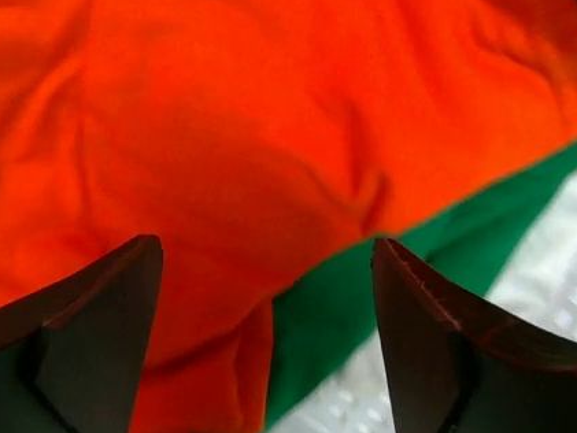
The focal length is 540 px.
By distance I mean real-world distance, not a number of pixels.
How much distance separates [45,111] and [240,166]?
0.065 meters

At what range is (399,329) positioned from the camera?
0.379ft

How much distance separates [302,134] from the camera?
17.4 cm

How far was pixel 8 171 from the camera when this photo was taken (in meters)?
0.174

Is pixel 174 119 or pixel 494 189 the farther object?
pixel 494 189

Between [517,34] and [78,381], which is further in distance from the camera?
[517,34]

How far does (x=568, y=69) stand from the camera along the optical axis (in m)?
0.171

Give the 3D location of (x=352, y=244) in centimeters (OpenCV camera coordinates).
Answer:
(2.3, 1.0, 19.3)

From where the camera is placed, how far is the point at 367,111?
0.564 feet

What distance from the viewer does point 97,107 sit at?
0.560ft

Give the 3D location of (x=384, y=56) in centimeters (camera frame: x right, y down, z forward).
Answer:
(3.0, -5.1, 16.9)

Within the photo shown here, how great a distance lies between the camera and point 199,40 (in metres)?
0.164

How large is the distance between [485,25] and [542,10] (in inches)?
0.65

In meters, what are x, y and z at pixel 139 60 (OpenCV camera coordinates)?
(-0.047, -0.049, 0.165)

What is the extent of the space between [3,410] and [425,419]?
6.7cm

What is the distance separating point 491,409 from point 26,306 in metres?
0.076

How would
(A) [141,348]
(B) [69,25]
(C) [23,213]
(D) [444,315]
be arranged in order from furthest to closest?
(C) [23,213]
(B) [69,25]
(A) [141,348]
(D) [444,315]

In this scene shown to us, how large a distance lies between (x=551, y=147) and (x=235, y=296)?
0.121 metres

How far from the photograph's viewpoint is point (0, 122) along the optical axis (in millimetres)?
166

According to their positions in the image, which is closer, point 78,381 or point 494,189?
point 78,381

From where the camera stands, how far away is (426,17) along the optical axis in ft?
0.547

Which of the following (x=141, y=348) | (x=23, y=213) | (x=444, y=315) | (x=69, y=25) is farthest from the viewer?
(x=23, y=213)
